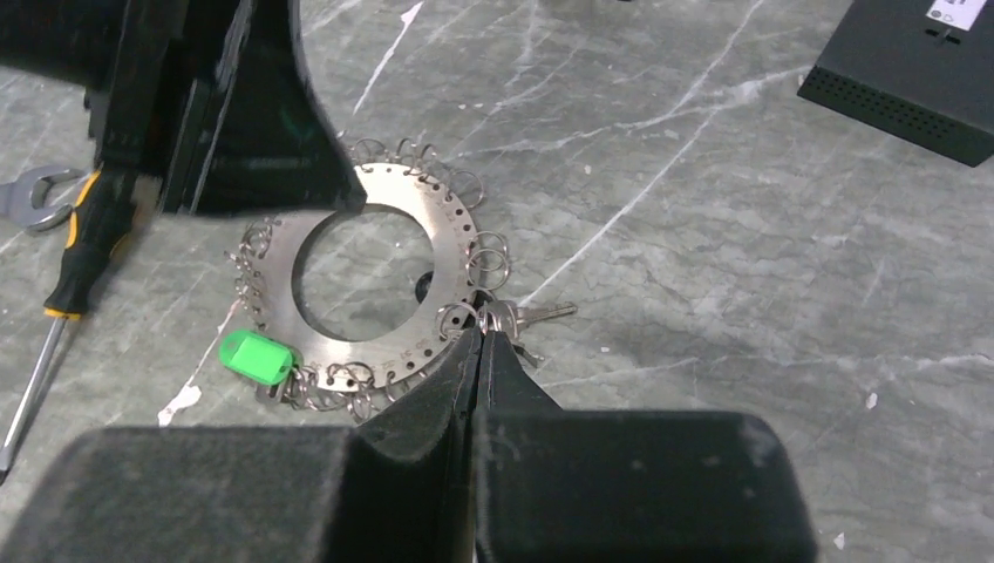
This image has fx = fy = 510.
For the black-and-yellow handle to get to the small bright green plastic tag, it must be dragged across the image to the right.
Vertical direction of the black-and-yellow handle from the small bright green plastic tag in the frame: up
